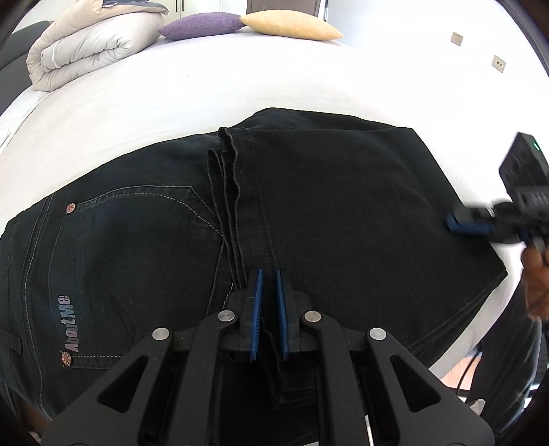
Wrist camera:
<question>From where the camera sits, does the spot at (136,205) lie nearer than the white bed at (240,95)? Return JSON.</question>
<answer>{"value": true}</answer>
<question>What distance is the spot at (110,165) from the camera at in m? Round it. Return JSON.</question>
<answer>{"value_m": 0.17}</answer>
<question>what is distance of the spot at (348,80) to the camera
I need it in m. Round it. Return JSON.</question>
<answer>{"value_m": 0.34}</answer>
